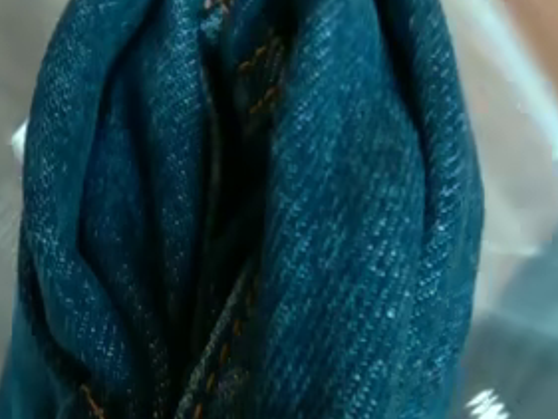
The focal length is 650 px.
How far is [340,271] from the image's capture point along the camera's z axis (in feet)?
0.245

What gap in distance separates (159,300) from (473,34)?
134mm

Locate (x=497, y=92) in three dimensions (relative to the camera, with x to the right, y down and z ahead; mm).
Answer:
(62, -33, 196)

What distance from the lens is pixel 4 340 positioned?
266 mm

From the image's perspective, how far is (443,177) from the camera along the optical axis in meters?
0.085

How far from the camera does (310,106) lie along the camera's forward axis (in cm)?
8.1

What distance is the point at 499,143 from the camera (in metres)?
0.215

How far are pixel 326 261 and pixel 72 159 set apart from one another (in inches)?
1.45

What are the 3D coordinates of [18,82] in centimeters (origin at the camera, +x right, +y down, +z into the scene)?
(-10.5, -5.1, 25.2)

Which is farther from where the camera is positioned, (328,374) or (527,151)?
(527,151)

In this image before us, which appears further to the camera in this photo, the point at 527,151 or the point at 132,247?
the point at 527,151

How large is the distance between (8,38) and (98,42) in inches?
7.29

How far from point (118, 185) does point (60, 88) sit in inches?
0.60

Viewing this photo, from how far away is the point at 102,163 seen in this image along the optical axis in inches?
3.53

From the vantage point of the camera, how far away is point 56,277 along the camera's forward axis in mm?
82

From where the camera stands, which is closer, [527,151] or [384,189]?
[384,189]

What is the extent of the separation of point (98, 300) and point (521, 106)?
5.89 inches

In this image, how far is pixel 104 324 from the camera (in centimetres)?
8.2

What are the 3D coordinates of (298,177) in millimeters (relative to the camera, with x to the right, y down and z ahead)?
(2, -4, 78)

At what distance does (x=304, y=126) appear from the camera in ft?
0.263

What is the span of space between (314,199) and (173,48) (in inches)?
1.23
